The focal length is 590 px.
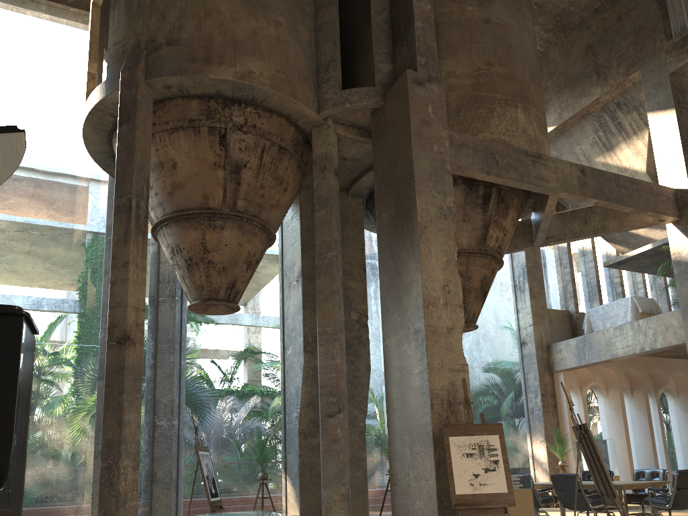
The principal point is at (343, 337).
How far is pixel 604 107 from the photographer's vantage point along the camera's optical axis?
46.4ft

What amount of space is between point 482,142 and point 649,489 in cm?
605

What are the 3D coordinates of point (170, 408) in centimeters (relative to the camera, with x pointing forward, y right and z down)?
(1119, -329, 135)

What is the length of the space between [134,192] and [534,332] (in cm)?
1094

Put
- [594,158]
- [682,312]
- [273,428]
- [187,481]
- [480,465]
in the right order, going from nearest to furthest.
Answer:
[480,465] < [682,312] < [594,158] < [187,481] < [273,428]

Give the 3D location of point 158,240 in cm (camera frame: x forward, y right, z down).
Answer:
(943, -296, -156)

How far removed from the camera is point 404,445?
301 inches

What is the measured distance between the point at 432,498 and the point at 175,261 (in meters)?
5.26

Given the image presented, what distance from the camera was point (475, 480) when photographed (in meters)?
6.59

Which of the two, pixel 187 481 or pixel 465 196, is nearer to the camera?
pixel 465 196

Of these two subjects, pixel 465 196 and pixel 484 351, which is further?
pixel 484 351

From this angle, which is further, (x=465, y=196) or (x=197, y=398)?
(x=197, y=398)

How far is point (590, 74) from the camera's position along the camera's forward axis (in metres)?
14.1

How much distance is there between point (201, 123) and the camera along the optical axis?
8472 mm

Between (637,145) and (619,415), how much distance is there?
22.4ft

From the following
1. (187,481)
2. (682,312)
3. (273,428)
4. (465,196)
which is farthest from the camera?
(273,428)

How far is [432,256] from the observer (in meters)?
7.69

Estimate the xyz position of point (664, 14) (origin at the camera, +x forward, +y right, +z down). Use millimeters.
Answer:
(12507, 6796, -6850)

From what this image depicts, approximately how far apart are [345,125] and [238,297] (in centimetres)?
324

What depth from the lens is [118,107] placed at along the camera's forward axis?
8.58m

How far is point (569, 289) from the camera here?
16.1 metres

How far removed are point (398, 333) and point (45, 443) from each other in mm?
38104

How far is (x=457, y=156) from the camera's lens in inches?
373
